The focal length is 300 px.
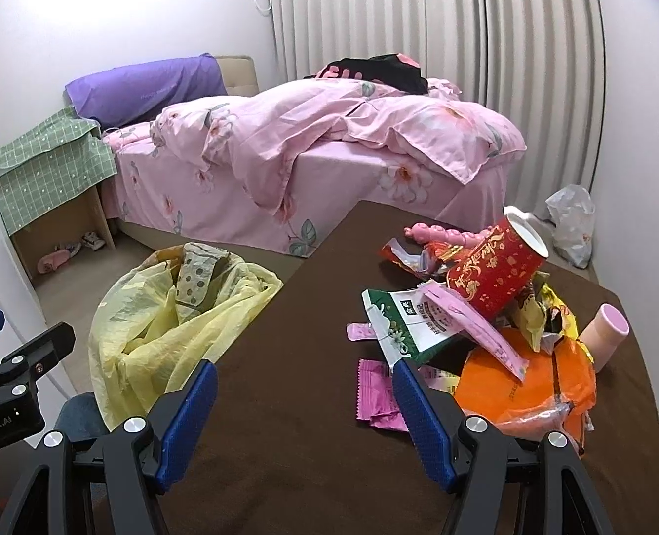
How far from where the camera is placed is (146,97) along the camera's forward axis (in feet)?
4.76

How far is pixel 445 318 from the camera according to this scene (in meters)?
0.25

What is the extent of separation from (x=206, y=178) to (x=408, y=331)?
80.9 cm

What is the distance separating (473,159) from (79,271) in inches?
71.68

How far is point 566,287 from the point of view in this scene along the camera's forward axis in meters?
0.37

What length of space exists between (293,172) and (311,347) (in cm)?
49.6

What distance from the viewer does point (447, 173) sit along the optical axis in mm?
448

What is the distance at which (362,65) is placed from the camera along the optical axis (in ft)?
2.40

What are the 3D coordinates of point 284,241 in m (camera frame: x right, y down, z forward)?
(-0.116, -0.066, 0.774)

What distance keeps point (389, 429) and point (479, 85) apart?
2.25 m

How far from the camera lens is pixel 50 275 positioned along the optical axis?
1227 millimetres

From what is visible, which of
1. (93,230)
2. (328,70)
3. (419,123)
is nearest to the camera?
(419,123)

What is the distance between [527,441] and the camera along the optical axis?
68mm

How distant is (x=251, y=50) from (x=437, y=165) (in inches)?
103.38

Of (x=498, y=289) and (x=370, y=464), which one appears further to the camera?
(x=498, y=289)

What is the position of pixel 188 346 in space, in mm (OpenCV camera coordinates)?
(-130, 72, 254)

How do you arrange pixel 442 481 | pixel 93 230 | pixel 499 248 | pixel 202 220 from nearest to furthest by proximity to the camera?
pixel 442 481, pixel 499 248, pixel 202 220, pixel 93 230

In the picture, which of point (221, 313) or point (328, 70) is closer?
point (221, 313)

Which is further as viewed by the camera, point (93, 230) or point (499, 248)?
point (93, 230)

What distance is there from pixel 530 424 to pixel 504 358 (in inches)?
3.08

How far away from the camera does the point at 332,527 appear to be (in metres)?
0.14

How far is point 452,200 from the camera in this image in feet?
1.64

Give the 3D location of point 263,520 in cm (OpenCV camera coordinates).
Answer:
(-3.7, 15.5, 13.6)
